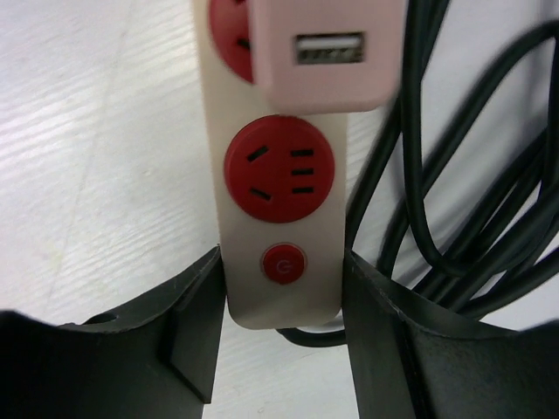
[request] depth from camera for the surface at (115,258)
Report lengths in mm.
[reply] Somewhere near 157 millimetres.
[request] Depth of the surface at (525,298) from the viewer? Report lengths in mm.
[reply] Approximately 192 millimetres.
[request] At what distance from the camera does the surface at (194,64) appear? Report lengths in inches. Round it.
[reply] Close to 5 inches.
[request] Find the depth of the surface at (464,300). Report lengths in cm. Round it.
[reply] Looks like 16 centimetres.
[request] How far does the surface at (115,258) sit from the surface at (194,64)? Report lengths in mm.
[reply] Roughly 93 millimetres in a straight line.
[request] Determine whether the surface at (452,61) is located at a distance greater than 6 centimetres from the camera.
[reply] Yes
